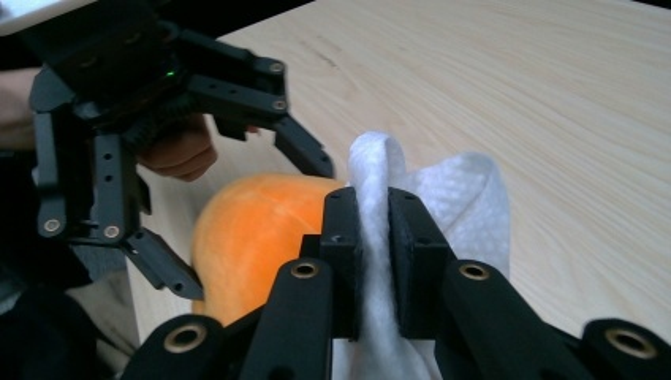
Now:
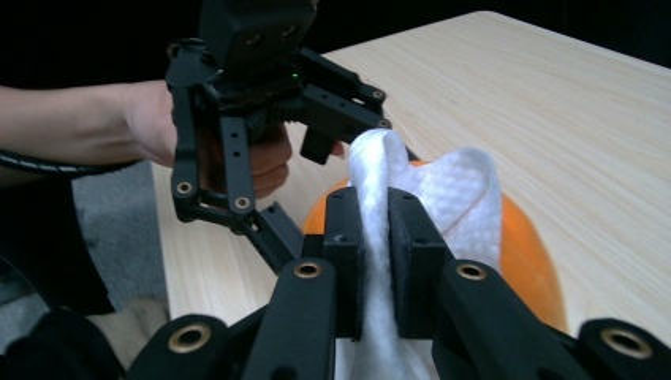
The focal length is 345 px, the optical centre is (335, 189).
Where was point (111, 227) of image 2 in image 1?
hidden
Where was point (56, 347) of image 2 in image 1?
[31, 318]
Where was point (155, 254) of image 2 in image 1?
hidden
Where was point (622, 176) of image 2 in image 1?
[557, 102]
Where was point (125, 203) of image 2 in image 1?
hidden
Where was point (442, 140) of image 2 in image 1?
[389, 86]
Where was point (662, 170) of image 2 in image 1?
[594, 92]
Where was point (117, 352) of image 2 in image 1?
[92, 315]
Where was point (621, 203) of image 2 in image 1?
[553, 127]
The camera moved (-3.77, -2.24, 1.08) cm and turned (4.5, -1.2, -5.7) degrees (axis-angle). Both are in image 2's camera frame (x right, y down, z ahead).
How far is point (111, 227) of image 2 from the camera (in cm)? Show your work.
Match in image 1: hidden, so can't triangulate
Depth ≈ 125.4 cm
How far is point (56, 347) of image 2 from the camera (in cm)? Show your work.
Match in image 1: (31, 318)
Lens distortion: small
With the camera's turn undone = (31, 318) rotated by (-4.5, 1.2, 5.7) degrees = (22, 316)
Shift in x = 22 − 56 = -34 px
Pixels from centre = 22 − 335 = -313 px
Depth = (focal length × move right − pixels from centre × move ahead) / shift = (345 × (-3.77) − (-313) × 1.08) / (-34) = (-1300.65 − (-338.04)) / (-34) = -962.61 / (-34) = 28.3 cm
